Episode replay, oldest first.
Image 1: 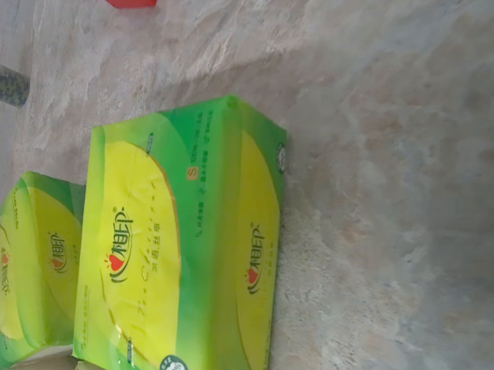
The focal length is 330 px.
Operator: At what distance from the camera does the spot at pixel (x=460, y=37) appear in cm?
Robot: 17.7 cm
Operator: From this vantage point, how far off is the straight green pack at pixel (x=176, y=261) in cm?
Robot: 14.9 cm
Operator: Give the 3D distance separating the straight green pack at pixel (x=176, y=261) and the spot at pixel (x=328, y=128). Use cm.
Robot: 10.6 cm
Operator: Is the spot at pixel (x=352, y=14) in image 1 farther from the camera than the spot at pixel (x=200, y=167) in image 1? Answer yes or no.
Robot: Yes
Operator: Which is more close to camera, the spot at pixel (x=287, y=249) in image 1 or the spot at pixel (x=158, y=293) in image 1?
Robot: The spot at pixel (x=158, y=293) in image 1
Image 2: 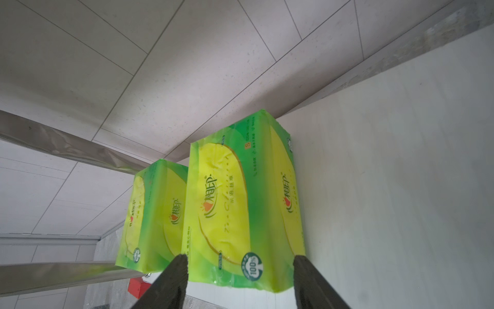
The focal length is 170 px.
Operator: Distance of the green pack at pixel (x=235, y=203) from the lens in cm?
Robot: 13.5 cm
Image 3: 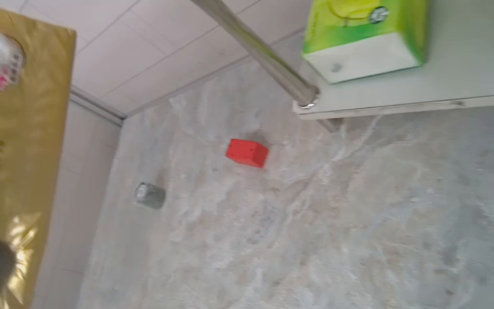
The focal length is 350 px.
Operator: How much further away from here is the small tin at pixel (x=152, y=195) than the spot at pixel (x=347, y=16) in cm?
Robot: 30.1 cm
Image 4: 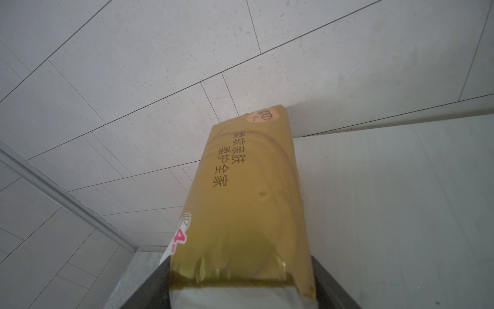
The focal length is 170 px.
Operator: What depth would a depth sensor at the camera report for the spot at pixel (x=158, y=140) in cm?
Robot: 36.2 cm
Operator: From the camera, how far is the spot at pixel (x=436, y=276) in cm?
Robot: 10.0 cm
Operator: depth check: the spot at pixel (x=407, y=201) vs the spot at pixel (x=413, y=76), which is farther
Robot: The spot at pixel (x=413, y=76)
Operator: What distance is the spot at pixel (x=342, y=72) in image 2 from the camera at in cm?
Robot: 25.7 cm
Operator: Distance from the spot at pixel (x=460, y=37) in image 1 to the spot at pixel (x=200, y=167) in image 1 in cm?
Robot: 12.2 cm
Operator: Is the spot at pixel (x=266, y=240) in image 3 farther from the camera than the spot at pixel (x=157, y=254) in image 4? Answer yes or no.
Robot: No
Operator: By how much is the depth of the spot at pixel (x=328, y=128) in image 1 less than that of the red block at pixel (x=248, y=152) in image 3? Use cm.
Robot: 32.3 cm
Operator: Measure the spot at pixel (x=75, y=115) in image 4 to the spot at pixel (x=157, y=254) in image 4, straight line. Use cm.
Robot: 54.3 cm
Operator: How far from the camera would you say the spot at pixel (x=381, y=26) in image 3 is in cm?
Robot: 32.2 cm
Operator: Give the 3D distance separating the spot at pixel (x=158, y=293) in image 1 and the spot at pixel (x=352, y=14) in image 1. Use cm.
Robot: 16.8 cm
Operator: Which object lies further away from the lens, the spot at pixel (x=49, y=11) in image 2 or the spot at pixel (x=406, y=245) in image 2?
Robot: The spot at pixel (x=49, y=11) in image 2
